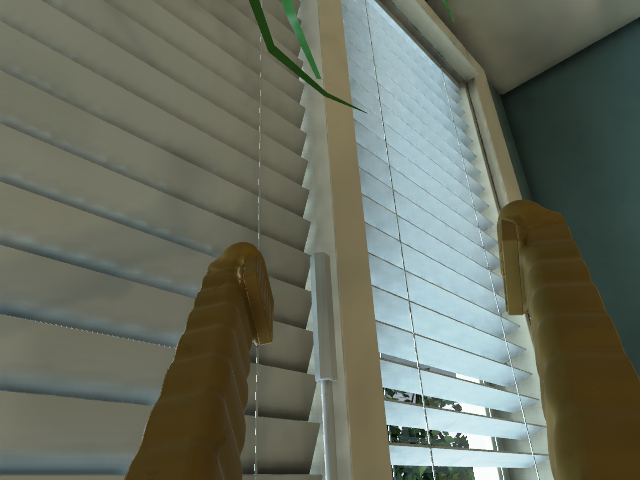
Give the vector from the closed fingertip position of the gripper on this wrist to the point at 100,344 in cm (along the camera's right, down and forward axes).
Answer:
(-16.2, 5.2, 6.2)

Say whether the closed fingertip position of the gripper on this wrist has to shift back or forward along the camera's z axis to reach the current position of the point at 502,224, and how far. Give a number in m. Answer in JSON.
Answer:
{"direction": "back", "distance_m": 0.030}

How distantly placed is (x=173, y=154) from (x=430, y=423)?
0.40m

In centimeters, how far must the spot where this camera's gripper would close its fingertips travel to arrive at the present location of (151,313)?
17.9

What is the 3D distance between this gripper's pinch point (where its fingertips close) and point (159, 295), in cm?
17.6

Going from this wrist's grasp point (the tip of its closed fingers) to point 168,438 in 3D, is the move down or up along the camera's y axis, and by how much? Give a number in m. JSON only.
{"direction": "down", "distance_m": 0.033}

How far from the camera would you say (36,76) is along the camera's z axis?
0.34 metres

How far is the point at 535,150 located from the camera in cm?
114.6

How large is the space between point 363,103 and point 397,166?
0.10 m

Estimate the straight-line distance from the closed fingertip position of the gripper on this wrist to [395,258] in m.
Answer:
0.39

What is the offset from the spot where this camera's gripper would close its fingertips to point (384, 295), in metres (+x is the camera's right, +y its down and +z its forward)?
(0.042, 0.049, 0.299)

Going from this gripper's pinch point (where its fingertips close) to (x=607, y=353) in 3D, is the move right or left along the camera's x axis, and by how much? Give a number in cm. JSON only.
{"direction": "right", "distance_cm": 3.6}

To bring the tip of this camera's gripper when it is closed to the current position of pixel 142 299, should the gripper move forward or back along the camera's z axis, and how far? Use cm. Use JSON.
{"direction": "forward", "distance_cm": 9.5}

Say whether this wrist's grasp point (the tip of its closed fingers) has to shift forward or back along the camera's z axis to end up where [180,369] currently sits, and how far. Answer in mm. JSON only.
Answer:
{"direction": "back", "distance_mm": 95}

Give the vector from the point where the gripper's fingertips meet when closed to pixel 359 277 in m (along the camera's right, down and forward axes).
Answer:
(0.010, 0.025, 0.241)

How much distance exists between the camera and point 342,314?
431 mm

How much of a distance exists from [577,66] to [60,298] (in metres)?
1.23

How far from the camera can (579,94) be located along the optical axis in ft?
3.66

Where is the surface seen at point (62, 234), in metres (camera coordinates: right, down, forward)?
(-0.163, -0.003, 0.306)

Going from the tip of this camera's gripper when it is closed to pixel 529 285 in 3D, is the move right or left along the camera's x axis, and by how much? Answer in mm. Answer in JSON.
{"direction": "right", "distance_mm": 39}
